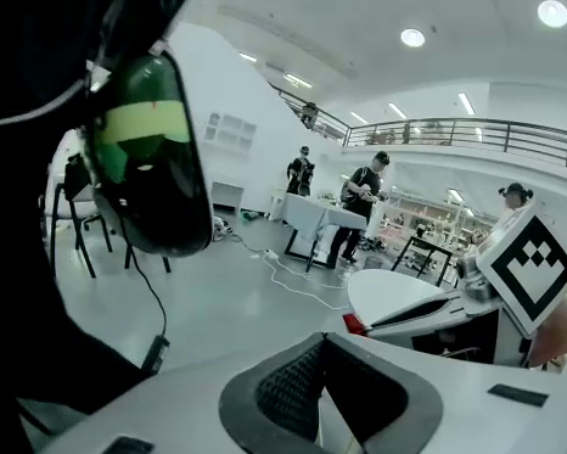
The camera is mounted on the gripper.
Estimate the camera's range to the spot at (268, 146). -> About 426 cm.
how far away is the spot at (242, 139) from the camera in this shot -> The depth is 396 cm.
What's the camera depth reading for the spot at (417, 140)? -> Depth: 436 cm.
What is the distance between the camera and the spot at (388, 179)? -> 477 cm from the camera.
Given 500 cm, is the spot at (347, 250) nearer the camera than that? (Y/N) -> Y.
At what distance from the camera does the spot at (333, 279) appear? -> Estimated at 206 cm.
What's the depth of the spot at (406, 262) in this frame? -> Somewhere near 355 cm.
